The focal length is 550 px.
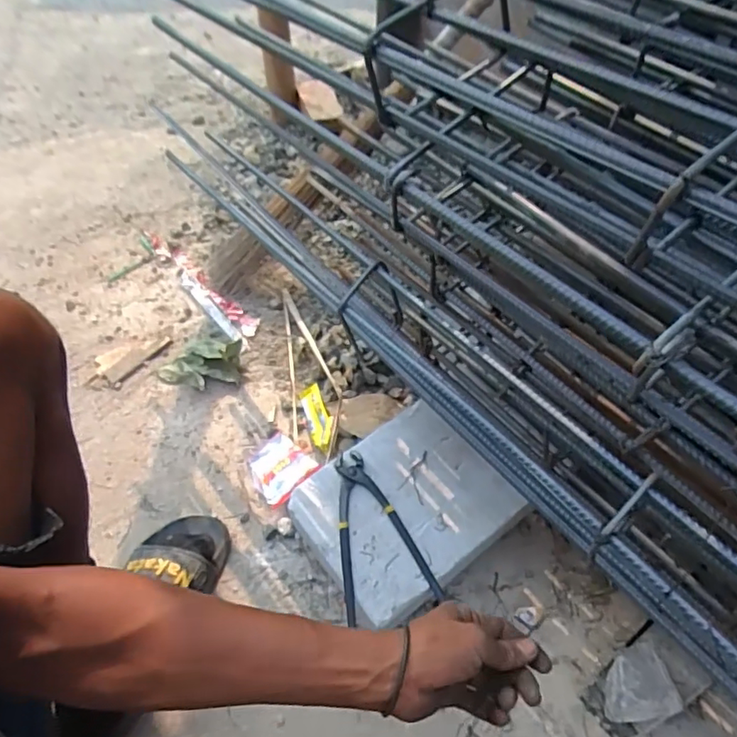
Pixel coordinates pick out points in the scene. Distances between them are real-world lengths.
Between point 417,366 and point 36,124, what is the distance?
1.389 metres

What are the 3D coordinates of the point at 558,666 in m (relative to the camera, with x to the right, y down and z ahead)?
(0.222, 0.348, 0.634)

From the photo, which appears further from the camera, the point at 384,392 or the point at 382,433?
the point at 384,392

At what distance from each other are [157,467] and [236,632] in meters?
0.476

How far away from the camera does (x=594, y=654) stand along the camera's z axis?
64.2 centimetres

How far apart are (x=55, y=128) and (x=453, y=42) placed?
3.845ft

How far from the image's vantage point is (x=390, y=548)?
0.642 m

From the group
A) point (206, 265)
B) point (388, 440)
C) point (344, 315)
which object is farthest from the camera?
point (206, 265)

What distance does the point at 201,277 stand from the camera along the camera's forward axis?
1.037 m

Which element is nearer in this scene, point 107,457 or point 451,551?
point 451,551

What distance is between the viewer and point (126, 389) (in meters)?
0.871

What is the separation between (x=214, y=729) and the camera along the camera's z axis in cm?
58.3

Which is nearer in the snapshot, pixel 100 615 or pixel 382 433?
pixel 100 615

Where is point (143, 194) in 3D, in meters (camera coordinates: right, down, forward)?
(-0.502, -0.388, 1.228)

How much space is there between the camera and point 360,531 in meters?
0.654

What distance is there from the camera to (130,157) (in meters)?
1.272

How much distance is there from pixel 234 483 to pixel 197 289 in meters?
0.410

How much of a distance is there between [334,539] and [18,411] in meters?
0.379

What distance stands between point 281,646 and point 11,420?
0.243 meters

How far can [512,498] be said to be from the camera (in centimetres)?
67.2

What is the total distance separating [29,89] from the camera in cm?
157.2

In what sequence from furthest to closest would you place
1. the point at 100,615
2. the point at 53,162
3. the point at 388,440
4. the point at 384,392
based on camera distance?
the point at 53,162 > the point at 384,392 > the point at 388,440 > the point at 100,615

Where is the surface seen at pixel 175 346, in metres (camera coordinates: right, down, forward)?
(-0.325, -0.037, 0.924)
